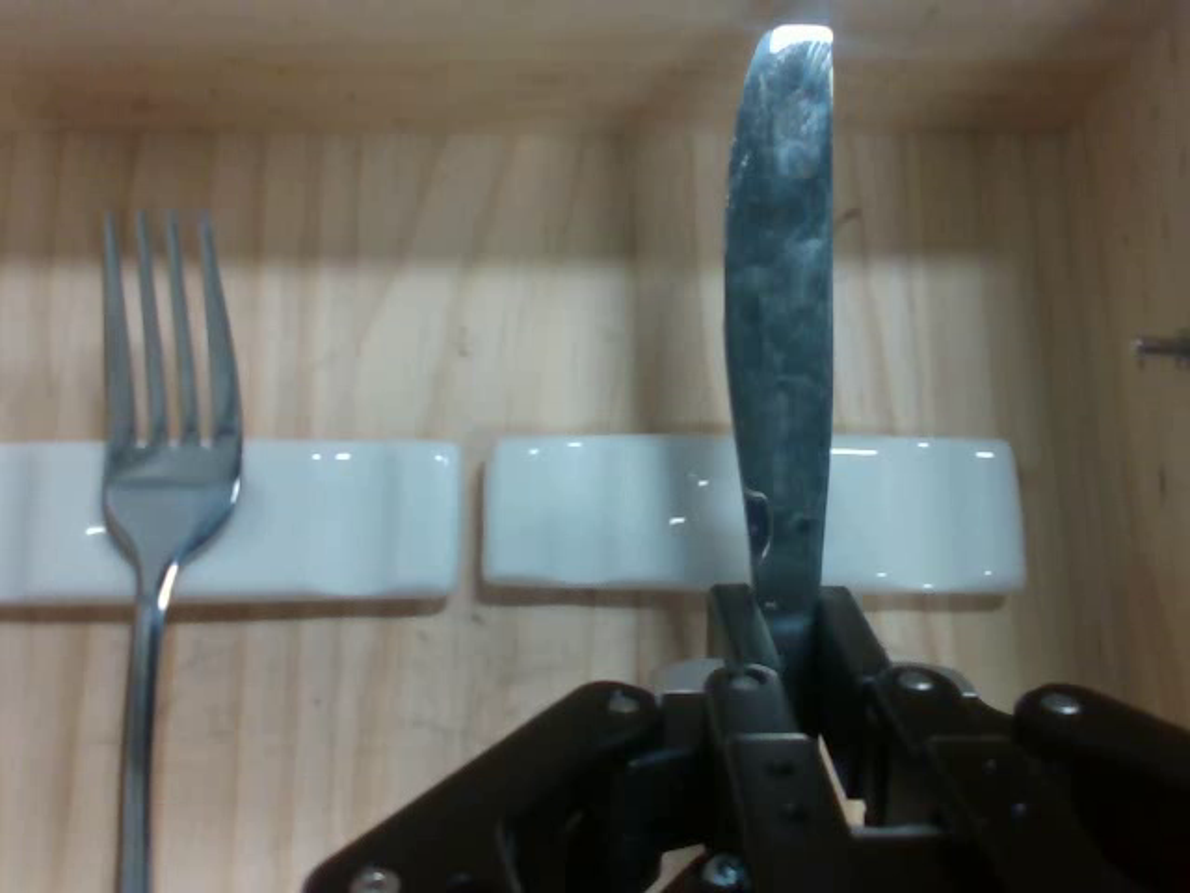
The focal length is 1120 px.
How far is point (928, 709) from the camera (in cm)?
13.2
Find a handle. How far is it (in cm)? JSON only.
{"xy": [151, 596], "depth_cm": 23.0}
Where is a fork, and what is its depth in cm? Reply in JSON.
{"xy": [171, 492], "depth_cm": 23.2}
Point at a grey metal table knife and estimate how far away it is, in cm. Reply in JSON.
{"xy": [778, 177], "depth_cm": 16.8}
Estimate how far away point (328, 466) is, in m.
0.237
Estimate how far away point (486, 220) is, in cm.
26.3
